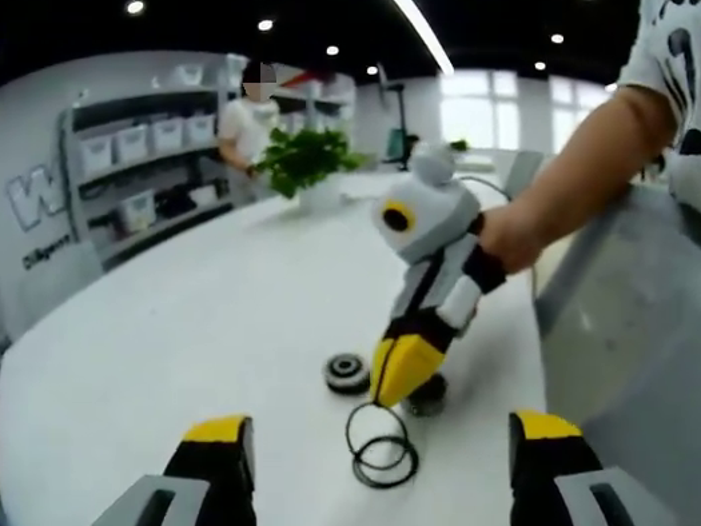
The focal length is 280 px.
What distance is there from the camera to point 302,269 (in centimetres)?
51.1

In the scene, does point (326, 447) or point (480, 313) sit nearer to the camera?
point (326, 447)

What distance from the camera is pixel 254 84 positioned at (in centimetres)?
146.6

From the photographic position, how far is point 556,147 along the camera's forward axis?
148.16 inches

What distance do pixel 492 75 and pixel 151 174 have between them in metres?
5.377

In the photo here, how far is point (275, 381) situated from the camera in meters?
0.257

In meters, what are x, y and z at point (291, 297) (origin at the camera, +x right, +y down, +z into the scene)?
(-0.088, 0.050, 0.416)

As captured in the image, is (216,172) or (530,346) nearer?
(530,346)

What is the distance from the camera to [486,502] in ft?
0.385

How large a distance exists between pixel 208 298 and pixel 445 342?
41.6 cm

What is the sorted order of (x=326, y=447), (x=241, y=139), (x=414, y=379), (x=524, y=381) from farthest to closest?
(x=241, y=139) > (x=524, y=381) > (x=326, y=447) > (x=414, y=379)

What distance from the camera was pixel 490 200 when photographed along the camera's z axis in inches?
35.18

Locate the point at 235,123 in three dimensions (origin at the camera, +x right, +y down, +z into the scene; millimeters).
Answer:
(-699, -841, 1457)

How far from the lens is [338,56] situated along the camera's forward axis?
14.216 feet

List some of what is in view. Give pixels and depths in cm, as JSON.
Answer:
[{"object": "person", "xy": [253, 107], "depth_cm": 149.6}]

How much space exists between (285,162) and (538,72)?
5.389m

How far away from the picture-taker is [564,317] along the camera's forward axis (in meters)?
0.274

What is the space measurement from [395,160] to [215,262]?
71.98 inches
